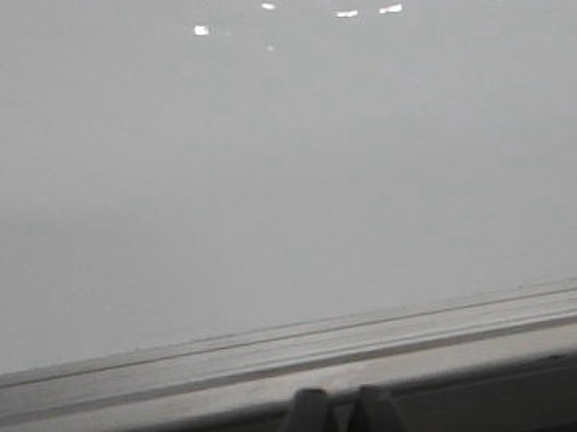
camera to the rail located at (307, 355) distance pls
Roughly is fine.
The rail located at (307, 355) sits about 0.19 m away.
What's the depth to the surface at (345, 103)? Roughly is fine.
It's 0.20 m away.
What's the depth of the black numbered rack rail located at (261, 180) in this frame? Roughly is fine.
This photo doesn't show any black numbered rack rail.
